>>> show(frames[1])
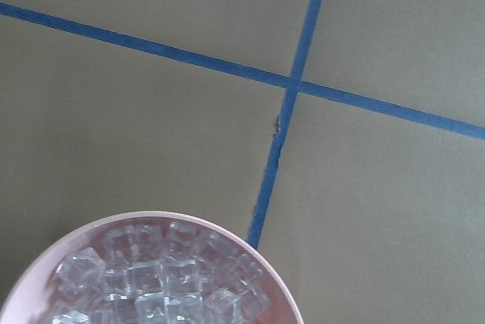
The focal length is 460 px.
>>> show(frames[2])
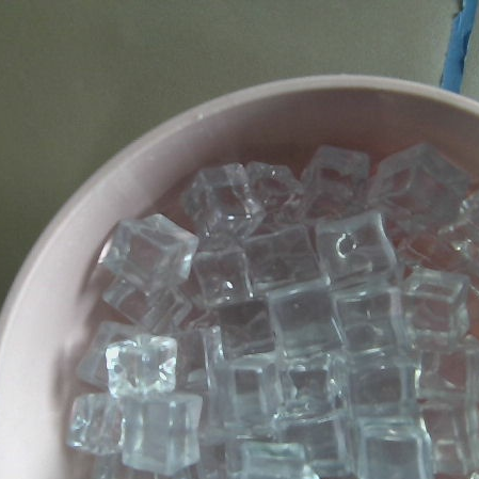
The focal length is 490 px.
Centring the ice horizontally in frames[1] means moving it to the right.
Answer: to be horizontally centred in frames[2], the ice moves right.
